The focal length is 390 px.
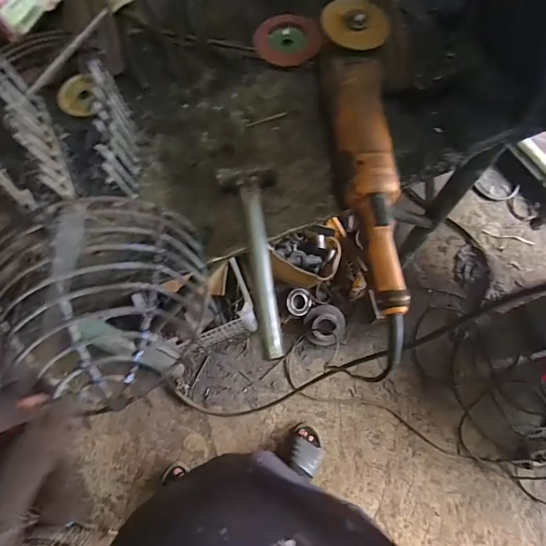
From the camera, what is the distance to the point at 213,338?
1171 millimetres

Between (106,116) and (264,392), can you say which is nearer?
(106,116)

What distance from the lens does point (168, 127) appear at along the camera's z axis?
0.535 m

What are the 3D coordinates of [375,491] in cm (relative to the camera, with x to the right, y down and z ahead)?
(30.7, 65.8, 115.5)

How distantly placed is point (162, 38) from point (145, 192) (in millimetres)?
255

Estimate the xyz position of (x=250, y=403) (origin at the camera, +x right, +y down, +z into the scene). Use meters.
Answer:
(-0.074, 0.426, 1.249)

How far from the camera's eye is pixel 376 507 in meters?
1.140

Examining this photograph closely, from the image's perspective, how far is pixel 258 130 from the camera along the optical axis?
52.6 cm

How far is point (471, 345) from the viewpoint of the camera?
1.297m

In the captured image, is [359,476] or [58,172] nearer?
[58,172]

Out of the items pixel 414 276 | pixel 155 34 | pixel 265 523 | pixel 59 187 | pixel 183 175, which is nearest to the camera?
pixel 265 523

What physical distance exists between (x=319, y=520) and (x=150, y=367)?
1.023 m

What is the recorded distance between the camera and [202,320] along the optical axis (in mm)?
1151

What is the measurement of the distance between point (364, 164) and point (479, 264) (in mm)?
1126

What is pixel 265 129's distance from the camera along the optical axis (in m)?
0.525

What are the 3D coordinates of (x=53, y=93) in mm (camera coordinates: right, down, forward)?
(-308, -251, 542)

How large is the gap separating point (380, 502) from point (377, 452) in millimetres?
137

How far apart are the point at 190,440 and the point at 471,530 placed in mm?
876

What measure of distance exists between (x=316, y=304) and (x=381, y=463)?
1.722 feet

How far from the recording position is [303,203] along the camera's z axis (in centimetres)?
48.2

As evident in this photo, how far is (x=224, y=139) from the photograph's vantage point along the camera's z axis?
1.716ft

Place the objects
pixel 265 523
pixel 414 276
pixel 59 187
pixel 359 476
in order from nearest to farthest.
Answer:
1. pixel 265 523
2. pixel 59 187
3. pixel 359 476
4. pixel 414 276

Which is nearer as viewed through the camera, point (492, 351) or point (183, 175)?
point (183, 175)
